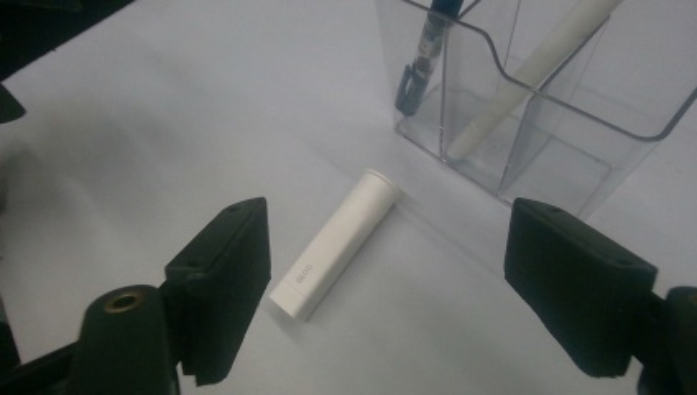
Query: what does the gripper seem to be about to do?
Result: pick up the small cylinder
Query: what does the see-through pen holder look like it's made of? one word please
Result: plastic
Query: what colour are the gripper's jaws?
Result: the gripper's jaws are black.
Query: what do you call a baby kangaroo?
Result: a joey
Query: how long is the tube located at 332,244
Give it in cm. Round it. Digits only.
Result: 9
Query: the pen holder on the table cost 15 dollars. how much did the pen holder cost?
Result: the pen holder cost 15 dollars.
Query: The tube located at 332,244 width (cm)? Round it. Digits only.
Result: 2
